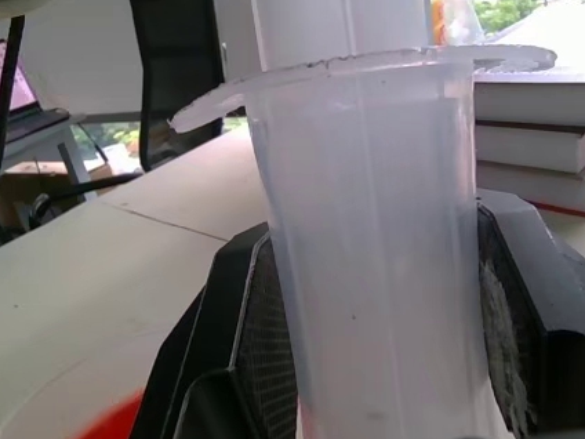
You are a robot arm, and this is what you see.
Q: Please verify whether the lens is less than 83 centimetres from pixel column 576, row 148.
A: Yes
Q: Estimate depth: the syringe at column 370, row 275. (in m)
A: Approximately 0.083 metres
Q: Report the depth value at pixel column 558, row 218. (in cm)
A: Approximately 37.3 centimetres
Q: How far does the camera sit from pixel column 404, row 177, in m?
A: Approximately 0.079 metres
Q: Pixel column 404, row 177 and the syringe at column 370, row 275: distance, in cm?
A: Approximately 1.6 centimetres
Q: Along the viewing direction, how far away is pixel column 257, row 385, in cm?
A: Approximately 6.9 centimetres
